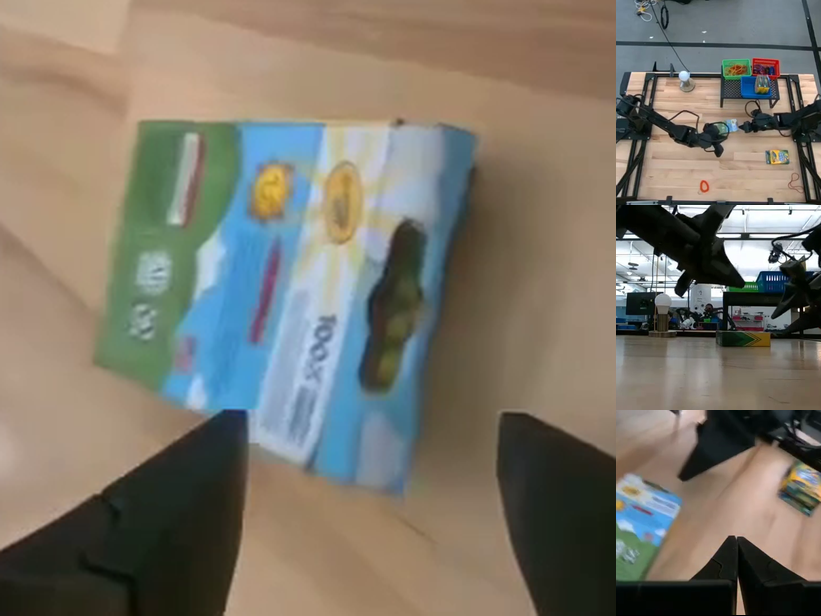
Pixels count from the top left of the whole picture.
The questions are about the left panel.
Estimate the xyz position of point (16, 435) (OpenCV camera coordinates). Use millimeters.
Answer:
(-128, 56, 301)

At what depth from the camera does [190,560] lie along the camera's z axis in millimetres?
75

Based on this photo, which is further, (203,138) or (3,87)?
(3,87)

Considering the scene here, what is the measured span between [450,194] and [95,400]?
0.574 feet

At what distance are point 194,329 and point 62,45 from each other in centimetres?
21.6

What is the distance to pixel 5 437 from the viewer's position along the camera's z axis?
1.017ft

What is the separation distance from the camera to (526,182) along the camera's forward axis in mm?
141

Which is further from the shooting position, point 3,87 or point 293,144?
point 3,87

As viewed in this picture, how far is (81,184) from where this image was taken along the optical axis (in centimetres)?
28.7

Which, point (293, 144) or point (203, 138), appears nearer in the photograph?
point (293, 144)

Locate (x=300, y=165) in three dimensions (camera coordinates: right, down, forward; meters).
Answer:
(-0.002, -0.031, 0.151)

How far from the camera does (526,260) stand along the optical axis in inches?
5.48

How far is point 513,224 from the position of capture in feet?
0.47

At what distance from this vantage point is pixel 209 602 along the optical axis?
8.3 centimetres

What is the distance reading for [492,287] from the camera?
0.471 ft

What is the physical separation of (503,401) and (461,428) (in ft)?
0.04

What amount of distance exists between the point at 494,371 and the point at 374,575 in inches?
2.19
